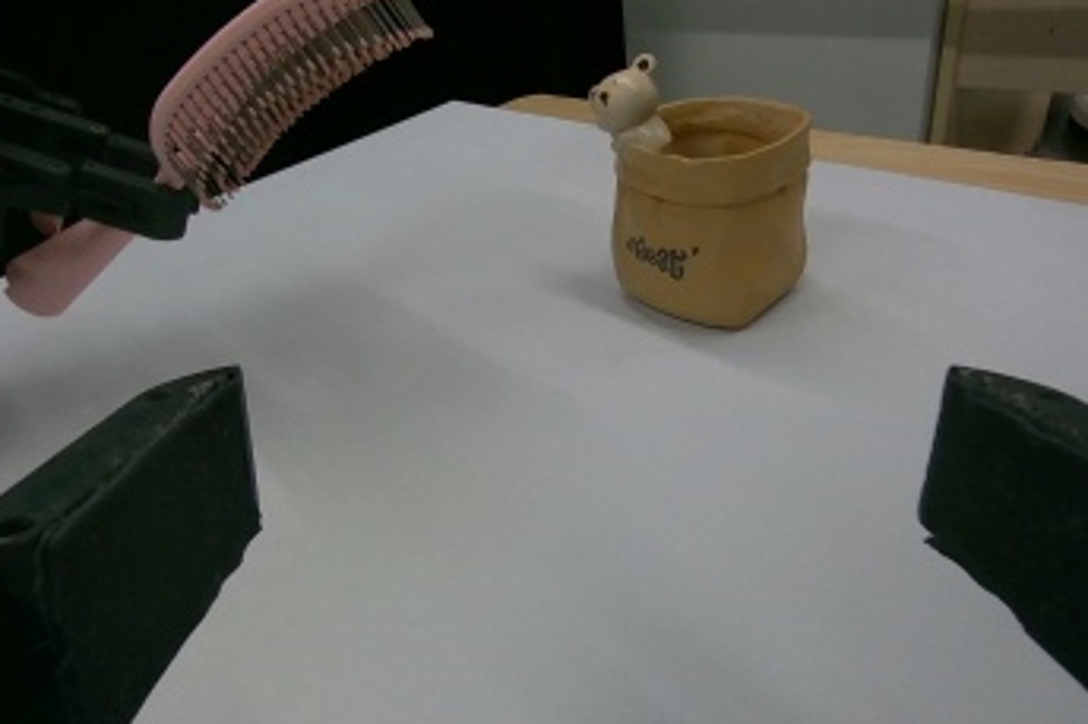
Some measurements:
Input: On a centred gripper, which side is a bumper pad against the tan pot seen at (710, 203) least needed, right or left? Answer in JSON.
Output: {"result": "left"}
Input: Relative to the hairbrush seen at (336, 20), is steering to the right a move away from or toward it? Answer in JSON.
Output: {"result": "away from"}
